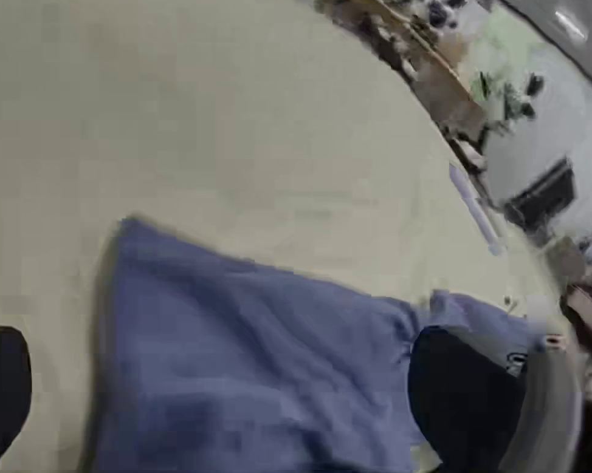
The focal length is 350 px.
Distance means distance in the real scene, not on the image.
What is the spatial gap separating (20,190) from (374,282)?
1.014 feet

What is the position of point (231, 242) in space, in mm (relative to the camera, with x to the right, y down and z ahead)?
(-44, 5, 236)

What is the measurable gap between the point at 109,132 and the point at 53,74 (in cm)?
6.7

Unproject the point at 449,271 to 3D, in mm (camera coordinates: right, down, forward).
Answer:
(242, 63, 524)

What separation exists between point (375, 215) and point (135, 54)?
32.5cm

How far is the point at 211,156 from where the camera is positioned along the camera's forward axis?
0.874 feet

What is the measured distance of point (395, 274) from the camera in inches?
15.22

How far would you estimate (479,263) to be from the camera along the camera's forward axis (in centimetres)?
68.8

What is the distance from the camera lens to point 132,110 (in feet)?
0.746

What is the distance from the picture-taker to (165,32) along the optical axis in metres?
0.320

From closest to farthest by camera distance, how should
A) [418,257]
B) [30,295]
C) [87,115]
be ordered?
[30,295]
[87,115]
[418,257]

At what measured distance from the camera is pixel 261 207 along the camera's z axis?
0.913 feet

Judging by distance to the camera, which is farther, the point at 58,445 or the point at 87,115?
the point at 87,115

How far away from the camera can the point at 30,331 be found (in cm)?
11.6

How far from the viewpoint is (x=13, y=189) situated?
0.446ft

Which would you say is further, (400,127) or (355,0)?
(355,0)

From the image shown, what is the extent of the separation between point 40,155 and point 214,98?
0.642 feet

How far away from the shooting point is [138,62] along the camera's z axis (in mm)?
260

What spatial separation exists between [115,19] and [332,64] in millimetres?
542

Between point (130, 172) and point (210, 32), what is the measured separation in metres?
0.302

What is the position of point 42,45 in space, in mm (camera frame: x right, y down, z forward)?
(-194, -144, 187)

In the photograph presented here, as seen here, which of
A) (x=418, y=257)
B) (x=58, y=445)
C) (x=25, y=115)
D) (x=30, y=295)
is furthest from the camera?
(x=418, y=257)

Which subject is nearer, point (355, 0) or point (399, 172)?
point (399, 172)
